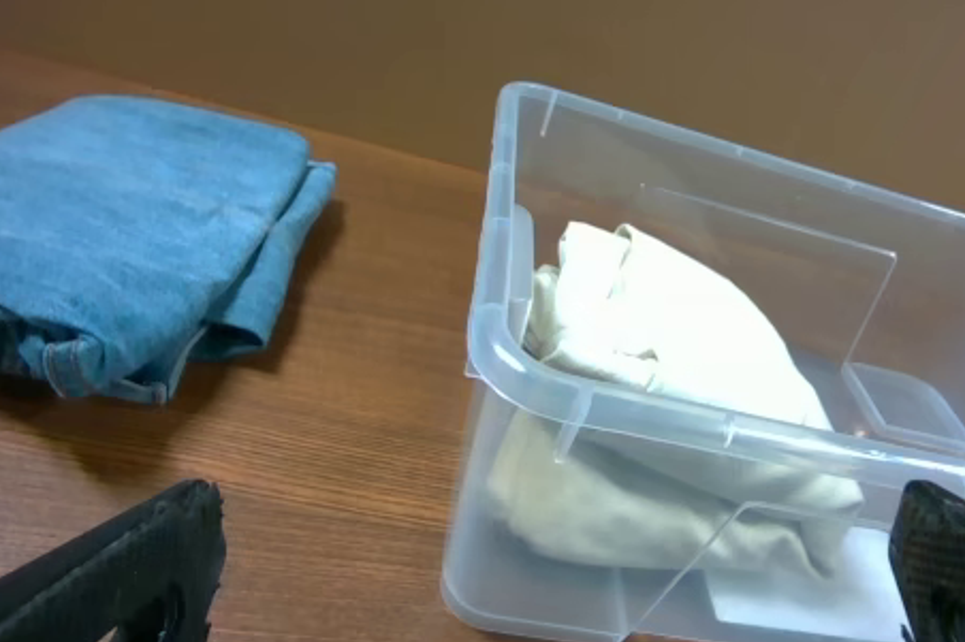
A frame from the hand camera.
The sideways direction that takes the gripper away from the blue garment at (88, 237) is right.
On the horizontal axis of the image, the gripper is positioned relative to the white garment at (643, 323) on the left.
